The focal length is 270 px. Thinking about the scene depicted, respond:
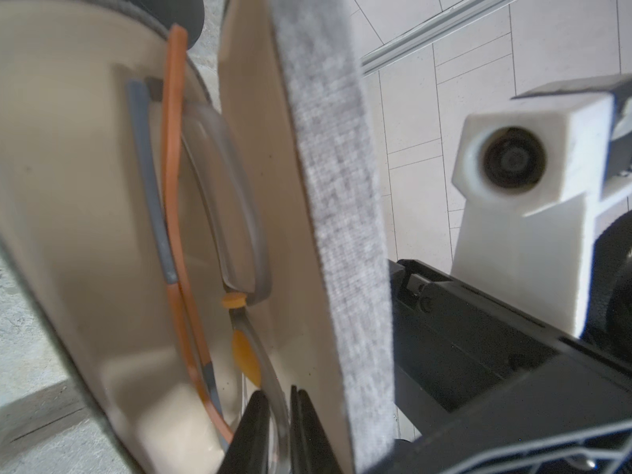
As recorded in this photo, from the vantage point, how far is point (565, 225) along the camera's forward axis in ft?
0.350

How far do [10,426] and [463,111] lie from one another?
822 mm

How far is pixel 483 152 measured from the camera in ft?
0.354

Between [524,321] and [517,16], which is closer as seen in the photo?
[524,321]

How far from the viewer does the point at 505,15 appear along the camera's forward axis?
0.602m

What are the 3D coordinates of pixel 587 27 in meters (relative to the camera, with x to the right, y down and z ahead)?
(0.465, -0.340, 0.549)

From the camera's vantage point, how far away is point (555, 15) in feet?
1.858

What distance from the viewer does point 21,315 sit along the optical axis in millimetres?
150

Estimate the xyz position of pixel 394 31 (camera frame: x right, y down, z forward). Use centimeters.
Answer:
(17.0, -43.6, 65.2)

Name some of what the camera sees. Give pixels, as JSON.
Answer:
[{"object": "glasses", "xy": [241, 230]}, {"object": "beige shell", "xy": [56, 184]}]

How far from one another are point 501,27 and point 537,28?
2.29 inches

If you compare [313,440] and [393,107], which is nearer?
[313,440]

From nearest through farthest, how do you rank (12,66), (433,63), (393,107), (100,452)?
1. (12,66)
2. (100,452)
3. (433,63)
4. (393,107)

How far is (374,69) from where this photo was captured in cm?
73.9

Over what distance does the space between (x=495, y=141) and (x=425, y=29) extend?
0.694 metres

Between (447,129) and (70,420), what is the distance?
77.9cm

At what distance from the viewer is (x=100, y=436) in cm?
15.3

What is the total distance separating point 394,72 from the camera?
72.0 cm
